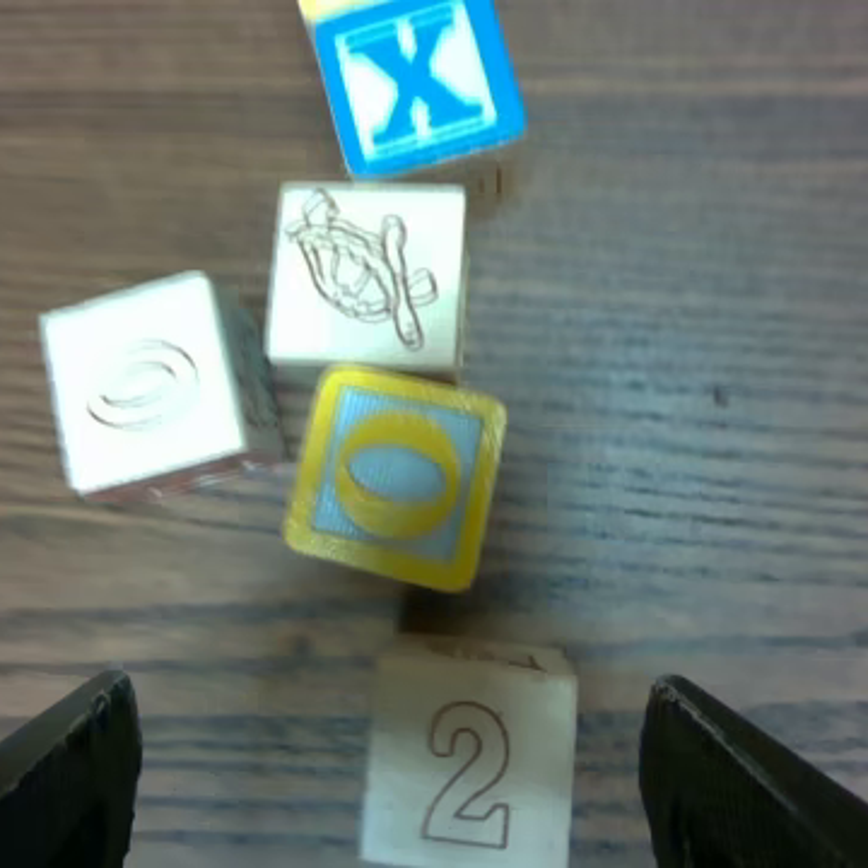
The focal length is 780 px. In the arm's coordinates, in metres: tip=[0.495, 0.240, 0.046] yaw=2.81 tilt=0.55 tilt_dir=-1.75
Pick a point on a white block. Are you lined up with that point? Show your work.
White block: at (471, 772)
Spot straight below the gripper: (399, 681)
Offset right in the image ≈ 0.011 m
Offset up in the image ≈ -0.012 m
Image right, in the arm's axes = (cos(yaw), sin(yaw)) = (cos(2.81), sin(2.81)) = (-0.946, 0.326)
Image up, in the arm's axes = (-sin(yaw), cos(yaw)) = (-0.326, -0.946)
Move = offset right · image right + offset up · image up = 0.011 · (-0.946, 0.326) + (-0.012) · (-0.326, -0.946) = (-0.006, 0.015) m
Goal = tip + move = (0.495, 0.240) + (-0.006, 0.015) = (0.489, 0.255) m
Distance to move = √((-0.006)² + 0.015²) = 0.016 m
Lined up (within 0.02 m)? 0.016 < 0.02, so yes
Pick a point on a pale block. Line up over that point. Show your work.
Pale block: at (370, 276)
Spot straight below the gripper: (399, 681)
Offset right in the image ≈ -0.004 m
Offset up in the image ≈ 0.062 m
Image right, in the arm's axes = (cos(yaw), sin(yaw)) = (cos(2.81), sin(2.81)) = (-0.946, 0.326)
Image up, in the arm's axes = (-sin(yaw), cos(yaw)) = (-0.326, -0.946)
Move = offset right · image right + offset up · image up = -0.004 · (-0.946, 0.326) + 0.062 · (-0.326, -0.946) = (-0.016, -0.060) m
Goal = tip + move = (0.495, 0.240) + (-0.016, -0.060) = (0.479, 0.180) m
Distance to move = √((-0.016)² + (-0.060)²) = 0.062 m
Lined up to begin with (within 0.02 m)? 0.062 ≥ 0.02, so no
